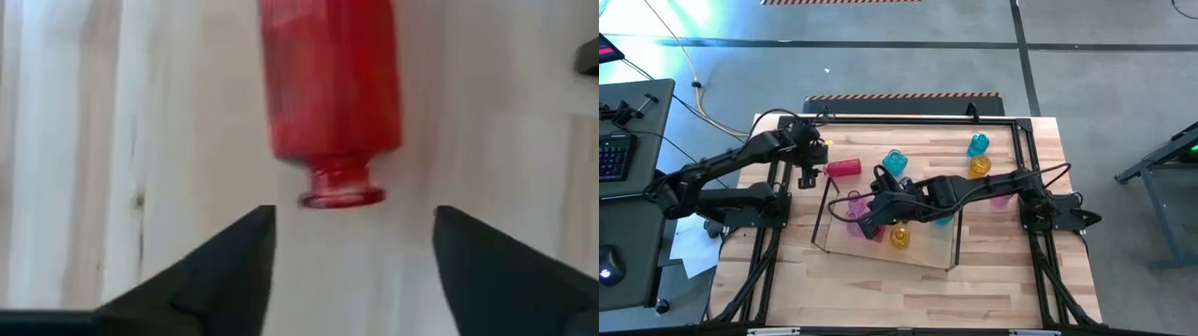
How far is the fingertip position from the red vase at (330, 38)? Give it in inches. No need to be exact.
3
